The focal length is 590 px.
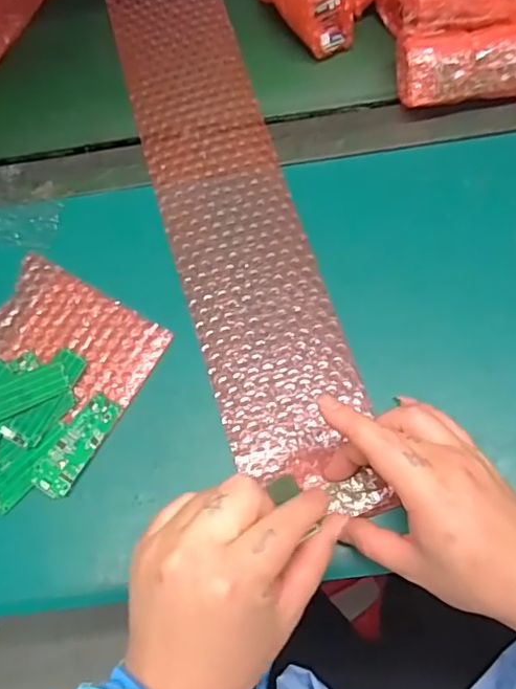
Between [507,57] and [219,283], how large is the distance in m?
0.253

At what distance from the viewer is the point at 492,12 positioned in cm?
42.1

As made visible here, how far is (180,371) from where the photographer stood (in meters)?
0.406

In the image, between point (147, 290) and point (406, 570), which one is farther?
point (147, 290)

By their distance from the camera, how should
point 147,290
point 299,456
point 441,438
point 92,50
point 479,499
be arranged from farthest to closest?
point 92,50
point 147,290
point 299,456
point 441,438
point 479,499

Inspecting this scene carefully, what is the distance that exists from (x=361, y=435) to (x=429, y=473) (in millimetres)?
40

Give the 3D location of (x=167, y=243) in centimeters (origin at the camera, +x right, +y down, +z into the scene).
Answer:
(-6.7, -7.4, 43.9)

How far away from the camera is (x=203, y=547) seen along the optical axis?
0.251 metres

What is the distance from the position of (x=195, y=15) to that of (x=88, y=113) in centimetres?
12.0

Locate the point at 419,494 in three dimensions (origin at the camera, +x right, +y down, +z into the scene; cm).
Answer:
(8.4, 7.9, 30.3)

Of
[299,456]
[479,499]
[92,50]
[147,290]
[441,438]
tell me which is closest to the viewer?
[479,499]

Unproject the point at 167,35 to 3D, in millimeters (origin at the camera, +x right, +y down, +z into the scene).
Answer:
(-74, -251, 498)

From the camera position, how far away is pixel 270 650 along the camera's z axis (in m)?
0.267

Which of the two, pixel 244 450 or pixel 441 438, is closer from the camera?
pixel 441 438

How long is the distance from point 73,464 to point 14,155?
270 mm

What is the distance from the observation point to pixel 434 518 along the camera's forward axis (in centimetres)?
29.9

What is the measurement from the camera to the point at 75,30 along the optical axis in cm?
51.1

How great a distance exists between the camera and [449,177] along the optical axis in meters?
0.443

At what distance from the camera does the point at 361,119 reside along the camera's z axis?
0.465 meters

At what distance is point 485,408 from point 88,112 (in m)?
0.388

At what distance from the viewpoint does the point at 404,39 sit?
0.440 meters

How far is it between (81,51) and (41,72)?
0.037 metres

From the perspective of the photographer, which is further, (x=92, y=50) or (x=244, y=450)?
(x=92, y=50)
